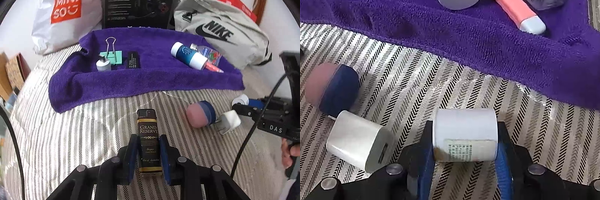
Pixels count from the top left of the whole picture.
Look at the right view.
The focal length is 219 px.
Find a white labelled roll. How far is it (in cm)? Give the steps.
Location: (465, 126)
Endpoints: (432, 135), (497, 135)
Apparent size = 497 - 432 = 65 px
Physical size ≈ 3.0 cm
Depth = focal length * physical size / apparent size = 219 * 3.0 / 65 = 10.1 cm
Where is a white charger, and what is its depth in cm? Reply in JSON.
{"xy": [358, 145], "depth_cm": 9.6}
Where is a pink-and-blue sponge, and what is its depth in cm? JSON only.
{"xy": [333, 86], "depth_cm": 11.9}
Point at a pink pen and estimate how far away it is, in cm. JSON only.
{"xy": [511, 1], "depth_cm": 15.9}
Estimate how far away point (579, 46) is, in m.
0.11
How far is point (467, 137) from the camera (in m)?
0.10
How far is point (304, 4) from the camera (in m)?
0.15
